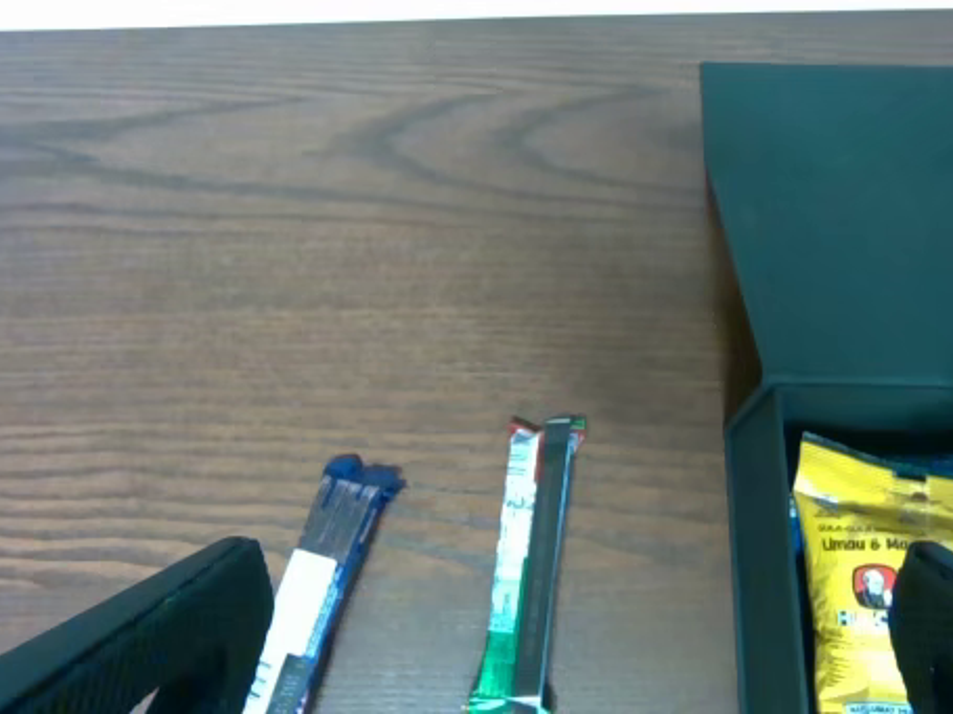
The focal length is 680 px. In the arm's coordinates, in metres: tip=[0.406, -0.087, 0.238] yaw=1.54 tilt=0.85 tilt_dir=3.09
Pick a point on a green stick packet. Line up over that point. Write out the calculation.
Green stick packet: pixel (533, 570)
Going straight down, the gripper lands at: (559, 607)
Gap right in the image: about -0.012 m
Gap up in the image: about 0.015 m
Image right, in the arm's axes = (cos(yaw), sin(yaw)) = (cos(1.54), sin(1.54)) = (0.031, 1.000)
Image up, in the arm's axes = (-sin(yaw), cos(yaw)) = (-1.000, 0.031)
Move = gap right * image right + gap up * image up = -0.012 * (0.031, 1.000) + 0.015 * (-1.000, 0.031) = (-0.015, -0.012) m
Target = tip + move = (0.406, -0.087) + (-0.015, -0.012) = (0.391, -0.099) m
Length of the move = sqrt((-0.015)^2 + (-0.012)^2) = 0.019 m
Lined up to begin with (within 0.02 m)? 0.019 < 0.02, so yes
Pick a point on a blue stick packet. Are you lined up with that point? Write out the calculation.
Blue stick packet: pixel (323, 570)
Going straight down, the gripper lands at: (559, 607)
Gap right in the image: about -0.107 m
Gap up in the image: about 0.013 m
Image right, in the arm's axes = (cos(yaw), sin(yaw)) = (cos(1.54), sin(1.54)) = (0.031, 1.000)
Image up, in the arm's axes = (-sin(yaw), cos(yaw)) = (-1.000, 0.031)
Move = gap right * image right + gap up * image up = -0.107 * (0.031, 1.000) + 0.013 * (-1.000, 0.031) = (-0.016, -0.107) m
Target = tip + move = (0.406, -0.087) + (-0.016, -0.107) = (0.390, -0.194) m
Length of the move = sqrt((-0.016)^2 + (-0.107)^2) = 0.108 m
Lined up (within 0.02 m)? 0.108 >= 0.02, so no
